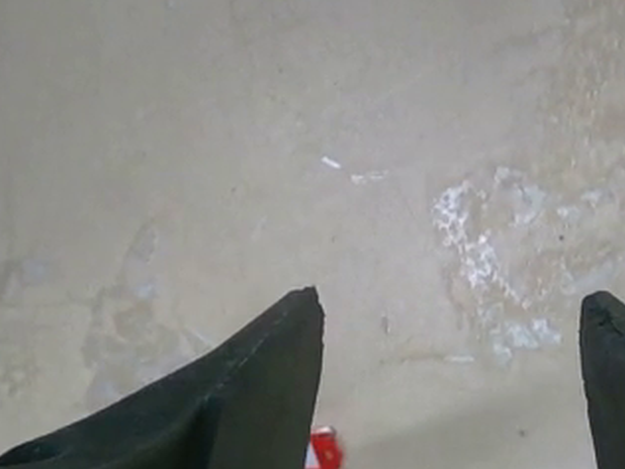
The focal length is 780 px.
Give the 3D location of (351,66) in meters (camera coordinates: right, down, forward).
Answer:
(0.017, -0.070, 0.326)

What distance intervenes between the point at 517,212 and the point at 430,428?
103mm

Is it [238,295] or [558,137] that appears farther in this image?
[238,295]

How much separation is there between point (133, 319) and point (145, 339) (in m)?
0.01

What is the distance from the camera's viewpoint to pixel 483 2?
29.1 cm

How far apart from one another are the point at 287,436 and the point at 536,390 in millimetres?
202

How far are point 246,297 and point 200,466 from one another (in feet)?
0.95

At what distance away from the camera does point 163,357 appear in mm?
407

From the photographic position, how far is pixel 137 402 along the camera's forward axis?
97 mm

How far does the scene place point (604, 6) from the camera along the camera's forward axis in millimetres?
268

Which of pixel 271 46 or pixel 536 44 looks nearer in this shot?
pixel 536 44

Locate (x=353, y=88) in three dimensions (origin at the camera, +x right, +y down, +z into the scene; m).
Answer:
(0.017, -0.061, 0.327)

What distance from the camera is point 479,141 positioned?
301mm

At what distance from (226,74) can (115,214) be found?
0.10 meters

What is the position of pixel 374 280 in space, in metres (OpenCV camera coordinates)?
(0.027, 0.020, 0.336)

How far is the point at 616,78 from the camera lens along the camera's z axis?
0.27 metres

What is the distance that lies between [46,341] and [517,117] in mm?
290

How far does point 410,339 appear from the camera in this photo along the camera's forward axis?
1.085ft

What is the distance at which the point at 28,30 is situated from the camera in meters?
0.42

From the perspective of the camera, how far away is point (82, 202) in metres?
0.42

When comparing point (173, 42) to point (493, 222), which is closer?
point (493, 222)

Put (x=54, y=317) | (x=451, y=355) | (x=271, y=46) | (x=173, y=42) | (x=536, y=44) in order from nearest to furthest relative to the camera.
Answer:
1. (x=536, y=44)
2. (x=451, y=355)
3. (x=271, y=46)
4. (x=173, y=42)
5. (x=54, y=317)

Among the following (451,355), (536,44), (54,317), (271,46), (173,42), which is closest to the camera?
(536,44)
